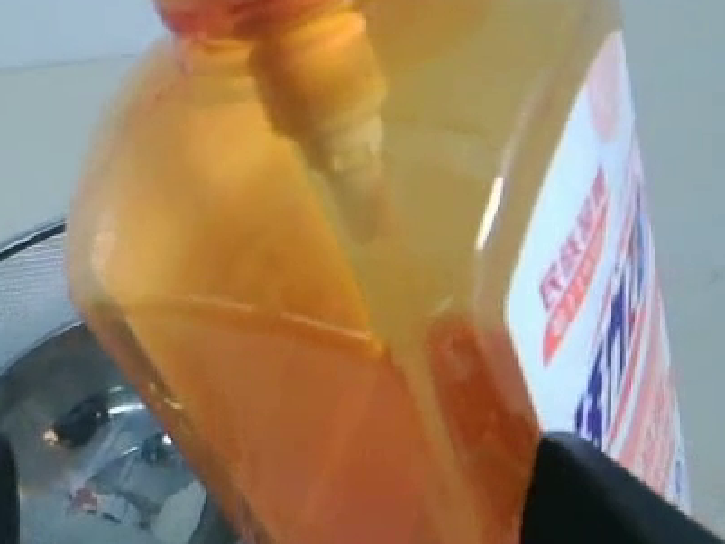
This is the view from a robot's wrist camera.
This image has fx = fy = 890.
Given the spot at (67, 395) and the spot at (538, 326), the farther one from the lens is the spot at (67, 395).
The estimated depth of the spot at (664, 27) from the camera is 45.2cm.
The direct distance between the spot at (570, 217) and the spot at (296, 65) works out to 4.0cm.
